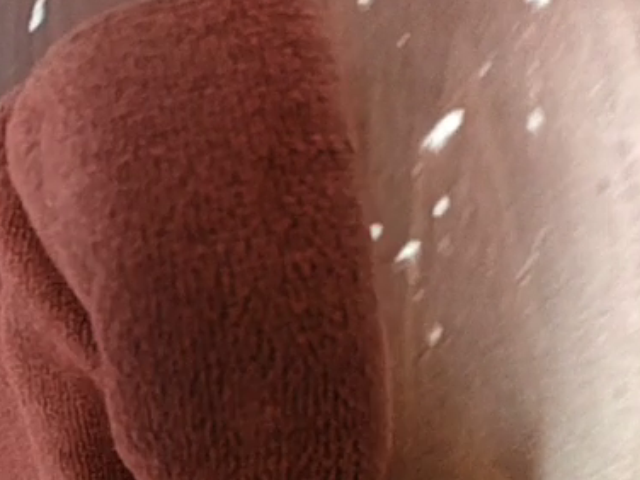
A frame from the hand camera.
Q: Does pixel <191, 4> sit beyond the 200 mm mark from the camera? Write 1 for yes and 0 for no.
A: 0
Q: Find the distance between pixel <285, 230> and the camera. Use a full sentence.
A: Along the camera's viewing axis, pixel <285, 230> is 101 mm out.
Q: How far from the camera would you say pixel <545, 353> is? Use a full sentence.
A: Pixel <545, 353> has a depth from the camera of 95 mm.
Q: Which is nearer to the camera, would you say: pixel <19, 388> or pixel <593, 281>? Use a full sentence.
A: Of pixel <19, 388> and pixel <593, 281>, the one in front from the camera's view is pixel <593, 281>.
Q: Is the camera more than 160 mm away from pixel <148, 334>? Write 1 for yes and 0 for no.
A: 0
